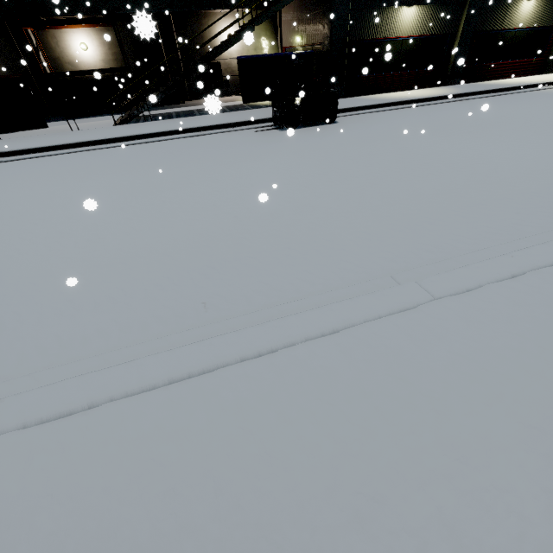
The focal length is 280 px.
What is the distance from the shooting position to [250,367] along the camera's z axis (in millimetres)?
2475

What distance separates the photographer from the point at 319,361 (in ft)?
8.13

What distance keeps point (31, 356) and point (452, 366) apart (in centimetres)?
429

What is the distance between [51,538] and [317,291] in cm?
304

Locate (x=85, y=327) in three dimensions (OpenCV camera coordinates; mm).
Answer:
(-2315, 614, 3359)

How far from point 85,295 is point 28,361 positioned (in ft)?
3.44

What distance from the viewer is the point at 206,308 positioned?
11.4 ft

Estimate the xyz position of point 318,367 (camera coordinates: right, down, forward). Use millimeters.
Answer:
(369, 802, 2434)

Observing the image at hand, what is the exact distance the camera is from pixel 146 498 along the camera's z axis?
178cm

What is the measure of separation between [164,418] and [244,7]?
23371 millimetres

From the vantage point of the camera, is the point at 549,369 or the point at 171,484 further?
the point at 549,369

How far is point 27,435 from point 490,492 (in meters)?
3.27

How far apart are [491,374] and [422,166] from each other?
6233 mm

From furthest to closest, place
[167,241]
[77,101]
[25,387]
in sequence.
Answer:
[77,101], [167,241], [25,387]

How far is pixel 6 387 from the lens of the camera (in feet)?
8.85

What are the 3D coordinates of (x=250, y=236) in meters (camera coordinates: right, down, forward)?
(-0.46, -0.70, 4.79)

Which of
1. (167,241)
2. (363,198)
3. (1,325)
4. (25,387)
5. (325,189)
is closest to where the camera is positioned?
(25,387)

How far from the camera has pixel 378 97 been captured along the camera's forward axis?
14.9m

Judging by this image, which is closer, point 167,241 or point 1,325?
point 1,325

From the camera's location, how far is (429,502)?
1.68 m

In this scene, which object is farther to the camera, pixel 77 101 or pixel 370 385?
pixel 77 101

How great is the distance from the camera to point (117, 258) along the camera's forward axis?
4.51m

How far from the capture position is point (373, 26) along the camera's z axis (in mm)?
14234
